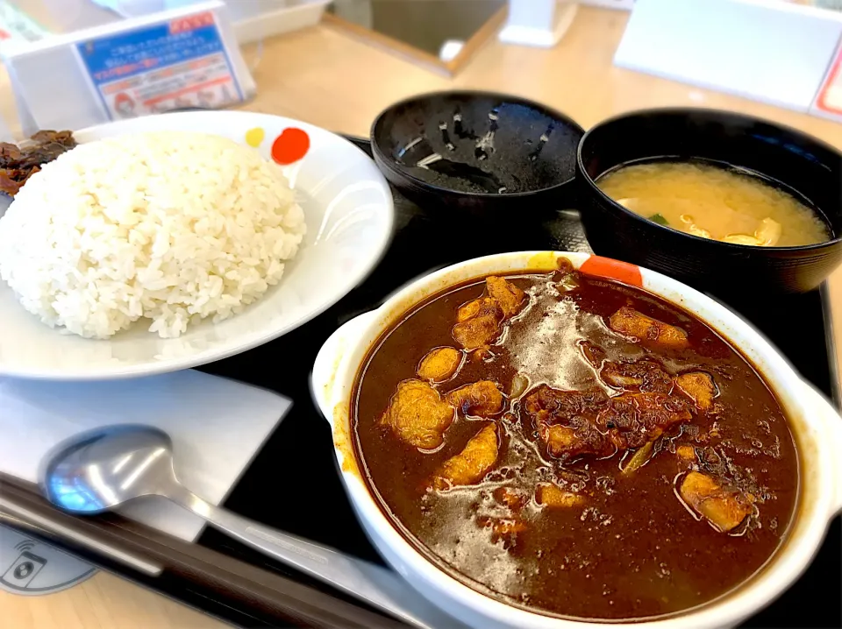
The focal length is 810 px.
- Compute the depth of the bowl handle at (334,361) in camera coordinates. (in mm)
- 281 mm from the camera.
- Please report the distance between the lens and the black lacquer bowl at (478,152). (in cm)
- It's about 41.7 cm away.
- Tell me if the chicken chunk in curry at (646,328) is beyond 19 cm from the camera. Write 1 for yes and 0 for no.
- 1
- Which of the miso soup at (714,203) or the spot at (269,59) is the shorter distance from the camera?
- The miso soup at (714,203), it seems.
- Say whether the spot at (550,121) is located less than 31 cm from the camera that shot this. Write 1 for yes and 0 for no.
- 0
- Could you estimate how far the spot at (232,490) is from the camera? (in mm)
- The spot at (232,490) sits about 290 mm away.
